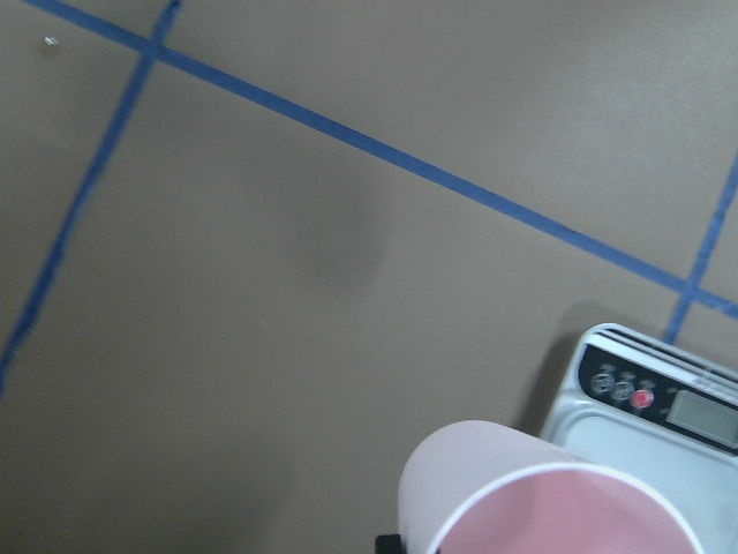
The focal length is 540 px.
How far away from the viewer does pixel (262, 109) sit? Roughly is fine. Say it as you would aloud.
Thirty-five centimetres.
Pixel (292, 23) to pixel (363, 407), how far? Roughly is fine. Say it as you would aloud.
Twenty-six centimetres.
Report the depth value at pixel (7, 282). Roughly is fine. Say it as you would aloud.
Thirty-four centimetres.
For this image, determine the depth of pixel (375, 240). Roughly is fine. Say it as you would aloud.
Thirty-six centimetres.
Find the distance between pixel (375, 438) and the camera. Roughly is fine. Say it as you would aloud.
Thirty-six centimetres.
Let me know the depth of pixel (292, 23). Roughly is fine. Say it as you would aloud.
Thirty-five centimetres.
